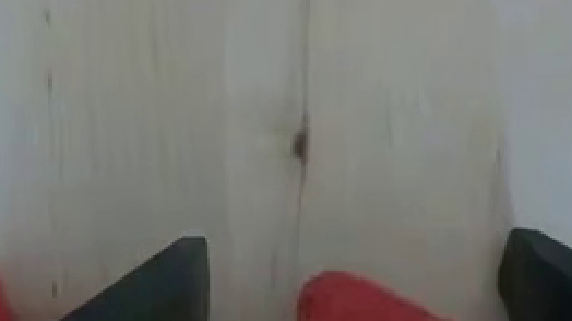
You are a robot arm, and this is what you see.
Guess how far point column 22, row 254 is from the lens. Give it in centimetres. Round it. Close to 13 cm.
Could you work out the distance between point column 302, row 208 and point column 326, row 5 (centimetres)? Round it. I get 4 cm.
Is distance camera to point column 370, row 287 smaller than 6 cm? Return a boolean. false
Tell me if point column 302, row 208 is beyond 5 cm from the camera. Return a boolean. true
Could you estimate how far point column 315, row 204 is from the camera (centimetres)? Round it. Approximately 12 cm.
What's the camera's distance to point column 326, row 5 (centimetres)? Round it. Approximately 13 cm.
